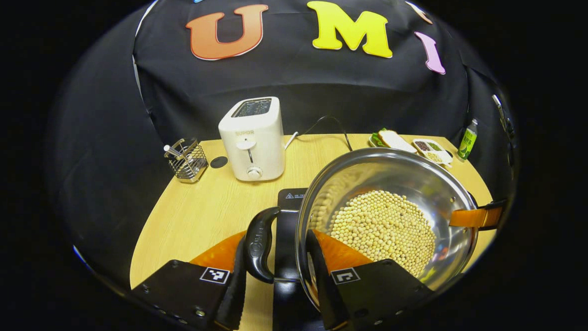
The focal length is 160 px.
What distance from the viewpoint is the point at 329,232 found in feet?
0.56

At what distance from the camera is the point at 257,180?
35.4 cm

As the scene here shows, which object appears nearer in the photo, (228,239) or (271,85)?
(228,239)

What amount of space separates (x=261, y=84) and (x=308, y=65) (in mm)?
171

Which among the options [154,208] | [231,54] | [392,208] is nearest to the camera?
[392,208]

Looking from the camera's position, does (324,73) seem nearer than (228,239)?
No

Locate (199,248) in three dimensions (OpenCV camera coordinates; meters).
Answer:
(-0.167, 0.171, 0.213)

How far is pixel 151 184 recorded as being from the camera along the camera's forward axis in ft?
1.50

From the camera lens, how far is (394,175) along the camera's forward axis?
209 mm

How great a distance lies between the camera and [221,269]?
2.69 inches

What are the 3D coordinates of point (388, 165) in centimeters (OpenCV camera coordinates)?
(13.8, -0.1, 20.4)

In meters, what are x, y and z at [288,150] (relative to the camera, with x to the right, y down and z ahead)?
(-0.015, -0.048, 0.448)

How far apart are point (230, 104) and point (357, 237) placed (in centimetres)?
54.7

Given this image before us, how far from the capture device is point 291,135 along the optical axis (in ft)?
1.67

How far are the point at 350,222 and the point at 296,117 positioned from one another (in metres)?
0.46

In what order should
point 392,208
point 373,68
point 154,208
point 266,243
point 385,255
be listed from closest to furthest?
1. point 266,243
2. point 385,255
3. point 392,208
4. point 154,208
5. point 373,68

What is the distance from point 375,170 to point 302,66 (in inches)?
17.20

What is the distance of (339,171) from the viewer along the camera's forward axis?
186 millimetres

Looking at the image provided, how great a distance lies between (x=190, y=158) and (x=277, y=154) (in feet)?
0.73

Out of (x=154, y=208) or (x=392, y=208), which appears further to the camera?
(x=154, y=208)

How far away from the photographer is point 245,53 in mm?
370

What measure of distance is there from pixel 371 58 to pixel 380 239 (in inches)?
24.17

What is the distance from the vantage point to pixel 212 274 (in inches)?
2.26
